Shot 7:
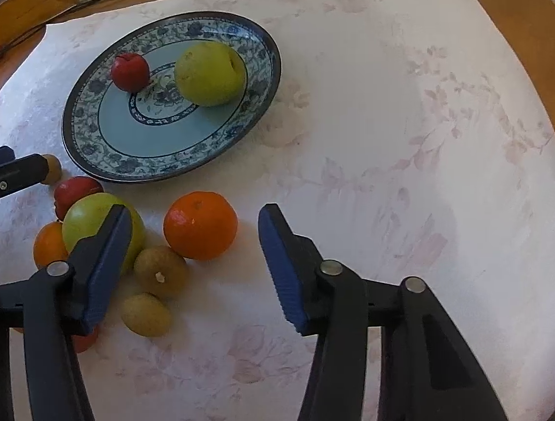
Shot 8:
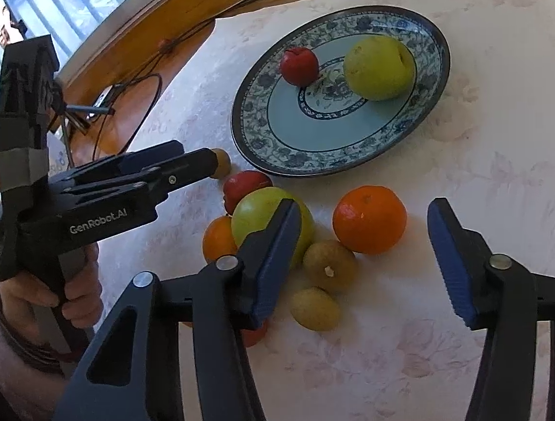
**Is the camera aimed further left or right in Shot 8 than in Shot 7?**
Left

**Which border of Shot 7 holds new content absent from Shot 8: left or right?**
Right

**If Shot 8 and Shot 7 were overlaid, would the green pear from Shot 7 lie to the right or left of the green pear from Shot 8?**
Left

